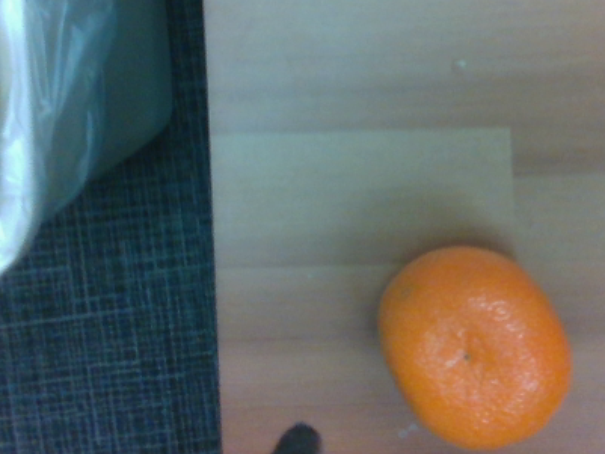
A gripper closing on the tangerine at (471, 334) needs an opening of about 1.8 inches.
